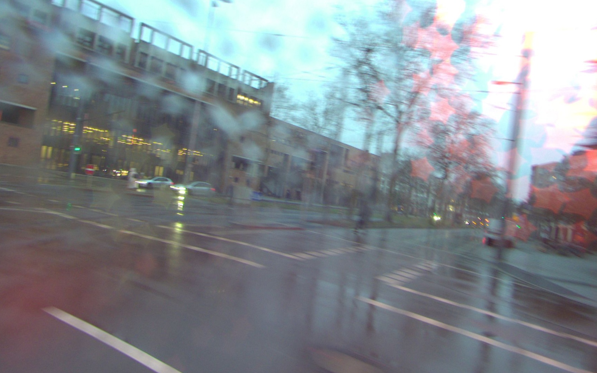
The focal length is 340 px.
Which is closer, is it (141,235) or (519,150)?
(141,235)

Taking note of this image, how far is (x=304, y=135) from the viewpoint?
41582 millimetres

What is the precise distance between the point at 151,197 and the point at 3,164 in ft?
84.4

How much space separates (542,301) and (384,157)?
60742 mm

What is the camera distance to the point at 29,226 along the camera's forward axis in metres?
7.45

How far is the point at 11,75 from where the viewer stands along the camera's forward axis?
34.6 meters

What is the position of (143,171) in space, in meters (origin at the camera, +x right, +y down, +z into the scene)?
(-19.48, -1.78, 41.96)

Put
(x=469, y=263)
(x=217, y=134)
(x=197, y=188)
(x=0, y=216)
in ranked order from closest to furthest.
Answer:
(x=0, y=216) < (x=469, y=263) < (x=217, y=134) < (x=197, y=188)

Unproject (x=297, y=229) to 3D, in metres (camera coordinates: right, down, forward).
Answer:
(-0.04, 1.81, 14.81)

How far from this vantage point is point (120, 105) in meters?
40.2

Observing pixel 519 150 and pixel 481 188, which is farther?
pixel 481 188

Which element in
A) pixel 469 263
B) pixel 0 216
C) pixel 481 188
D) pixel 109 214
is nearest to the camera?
pixel 0 216

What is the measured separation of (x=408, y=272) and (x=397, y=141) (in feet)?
74.2

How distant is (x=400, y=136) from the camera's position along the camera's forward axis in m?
30.1

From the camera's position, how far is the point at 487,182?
61383 millimetres

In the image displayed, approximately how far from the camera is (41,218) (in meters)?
8.52

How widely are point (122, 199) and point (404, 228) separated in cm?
2110

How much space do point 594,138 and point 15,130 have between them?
4647cm

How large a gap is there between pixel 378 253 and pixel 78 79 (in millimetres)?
41141

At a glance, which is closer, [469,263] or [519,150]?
[469,263]

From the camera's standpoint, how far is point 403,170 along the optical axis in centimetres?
6706

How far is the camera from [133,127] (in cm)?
4119

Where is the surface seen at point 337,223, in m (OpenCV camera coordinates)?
(2.33, 2.16, 20.48)
